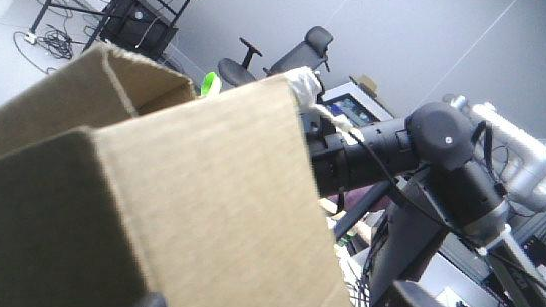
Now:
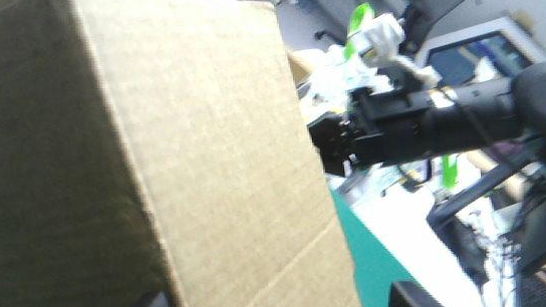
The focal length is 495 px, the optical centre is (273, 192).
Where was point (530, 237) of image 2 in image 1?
[378, 274]
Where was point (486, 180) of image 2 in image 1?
[337, 226]
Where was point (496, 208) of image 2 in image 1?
[351, 254]
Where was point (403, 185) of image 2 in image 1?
hidden
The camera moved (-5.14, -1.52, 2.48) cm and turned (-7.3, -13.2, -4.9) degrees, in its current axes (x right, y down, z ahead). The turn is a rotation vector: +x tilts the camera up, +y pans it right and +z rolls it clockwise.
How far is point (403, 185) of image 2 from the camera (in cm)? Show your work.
Match in image 1: hidden, so can't triangulate
Depth by eye: about 108.6 cm
